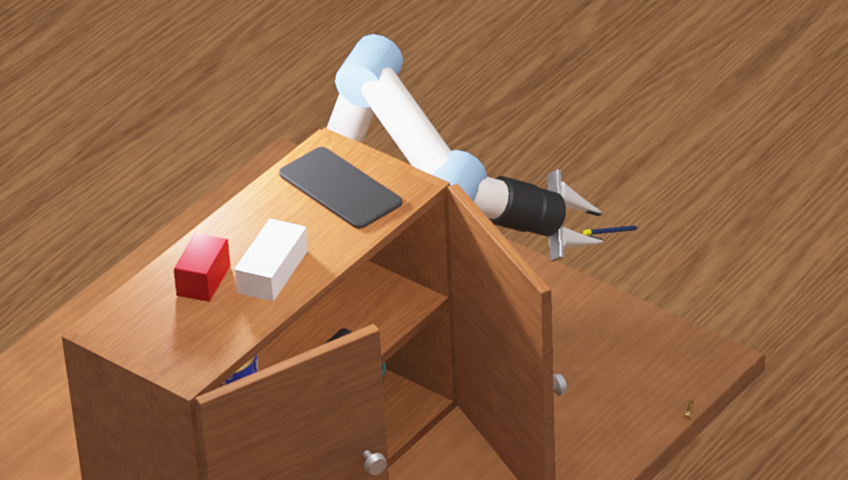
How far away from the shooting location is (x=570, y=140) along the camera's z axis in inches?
239.16

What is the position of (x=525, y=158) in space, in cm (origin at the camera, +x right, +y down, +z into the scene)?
(18.0, -14.5, 603.9)

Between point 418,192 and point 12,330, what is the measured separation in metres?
1.69

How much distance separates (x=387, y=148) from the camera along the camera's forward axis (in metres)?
6.08

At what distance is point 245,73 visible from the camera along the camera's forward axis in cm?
627.3

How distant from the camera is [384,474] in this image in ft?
13.56

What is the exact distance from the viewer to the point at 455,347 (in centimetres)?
436.4

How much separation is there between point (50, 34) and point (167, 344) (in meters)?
2.49

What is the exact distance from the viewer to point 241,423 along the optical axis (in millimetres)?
3956

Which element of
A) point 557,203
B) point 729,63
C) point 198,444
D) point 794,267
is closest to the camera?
point 198,444

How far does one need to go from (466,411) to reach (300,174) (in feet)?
1.35

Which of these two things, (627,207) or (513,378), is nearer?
(513,378)

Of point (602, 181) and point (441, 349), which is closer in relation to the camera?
point (441, 349)

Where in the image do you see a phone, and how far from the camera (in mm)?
(340,187), 4194 mm

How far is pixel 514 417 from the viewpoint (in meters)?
4.25

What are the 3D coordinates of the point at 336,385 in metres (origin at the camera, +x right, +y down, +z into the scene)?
(-0.103, 0.171, 4.006)

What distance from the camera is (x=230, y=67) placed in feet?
20.64

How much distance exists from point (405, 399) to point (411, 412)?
27 millimetres
